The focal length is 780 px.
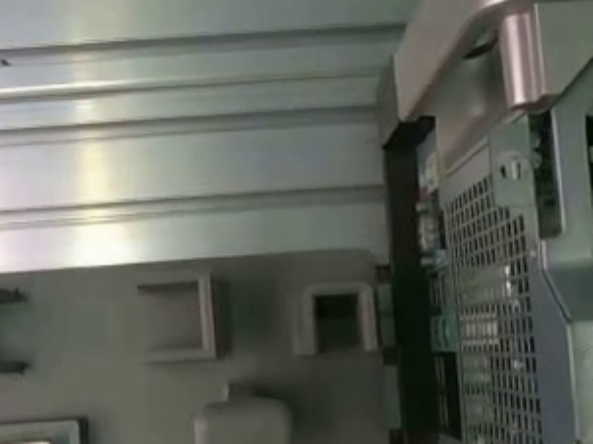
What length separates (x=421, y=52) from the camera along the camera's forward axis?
0.966ft

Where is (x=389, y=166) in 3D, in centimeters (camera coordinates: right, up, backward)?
(4.3, 2.5, -36.9)

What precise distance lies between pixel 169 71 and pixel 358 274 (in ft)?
0.442

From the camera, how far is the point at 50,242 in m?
0.370

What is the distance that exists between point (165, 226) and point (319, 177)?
3.06 inches

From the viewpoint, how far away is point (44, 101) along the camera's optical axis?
15.01 inches

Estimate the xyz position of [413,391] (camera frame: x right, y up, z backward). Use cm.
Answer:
(5.4, -7.9, -35.6)

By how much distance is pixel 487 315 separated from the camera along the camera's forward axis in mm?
278

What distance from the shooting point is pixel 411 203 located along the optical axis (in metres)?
0.365

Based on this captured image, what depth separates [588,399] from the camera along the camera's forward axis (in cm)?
20.6

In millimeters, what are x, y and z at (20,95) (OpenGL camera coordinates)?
(-134, 61, -381)

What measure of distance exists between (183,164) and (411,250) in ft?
0.383

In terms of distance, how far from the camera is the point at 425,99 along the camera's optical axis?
1.013 feet

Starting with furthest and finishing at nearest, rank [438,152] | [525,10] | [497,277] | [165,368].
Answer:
[165,368], [438,152], [497,277], [525,10]

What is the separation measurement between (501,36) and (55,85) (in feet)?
0.758

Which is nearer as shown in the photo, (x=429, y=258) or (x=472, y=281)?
(x=472, y=281)

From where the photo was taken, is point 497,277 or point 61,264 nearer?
point 497,277

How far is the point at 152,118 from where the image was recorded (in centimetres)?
38.3

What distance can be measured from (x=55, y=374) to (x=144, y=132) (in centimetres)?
12.3

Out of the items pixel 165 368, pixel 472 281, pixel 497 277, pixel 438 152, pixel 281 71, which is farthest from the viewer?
pixel 281 71

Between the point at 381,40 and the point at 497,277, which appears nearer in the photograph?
the point at 497,277

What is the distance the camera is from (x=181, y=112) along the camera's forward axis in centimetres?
38.4

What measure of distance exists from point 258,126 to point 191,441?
0.507 feet
